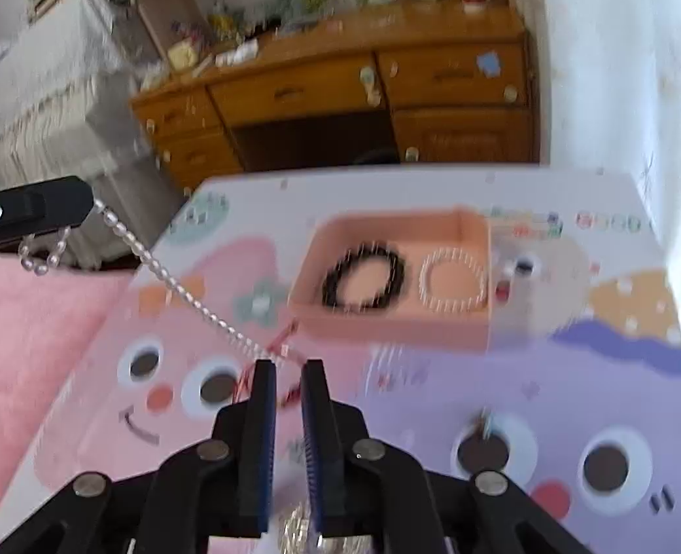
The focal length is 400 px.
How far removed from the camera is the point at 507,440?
26.7cm

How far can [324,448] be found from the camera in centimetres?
8.2

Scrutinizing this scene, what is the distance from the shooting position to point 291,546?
249 mm

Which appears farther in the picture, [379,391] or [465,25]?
[465,25]

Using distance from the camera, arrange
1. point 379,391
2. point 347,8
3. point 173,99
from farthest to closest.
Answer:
1. point 347,8
2. point 173,99
3. point 379,391

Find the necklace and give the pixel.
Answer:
[180, 287]

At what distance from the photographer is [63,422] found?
37.2cm

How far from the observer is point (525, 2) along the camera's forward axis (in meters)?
0.64

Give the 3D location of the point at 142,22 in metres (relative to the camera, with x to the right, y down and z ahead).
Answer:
(-0.687, -0.930, 1.112)

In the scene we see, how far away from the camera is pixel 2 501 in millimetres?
299

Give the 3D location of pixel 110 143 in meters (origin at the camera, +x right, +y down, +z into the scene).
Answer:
(-0.790, -0.469, 1.175)

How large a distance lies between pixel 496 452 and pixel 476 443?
1.8 centimetres

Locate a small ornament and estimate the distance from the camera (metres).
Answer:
[484,424], 0.280 metres

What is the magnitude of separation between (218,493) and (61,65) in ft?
5.46

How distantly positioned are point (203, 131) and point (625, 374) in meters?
1.19

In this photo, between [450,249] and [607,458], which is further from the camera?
[450,249]

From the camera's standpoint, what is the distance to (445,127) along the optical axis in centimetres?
88.7

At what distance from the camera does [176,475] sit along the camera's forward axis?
0.216 ft

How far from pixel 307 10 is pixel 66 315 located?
49.43 inches
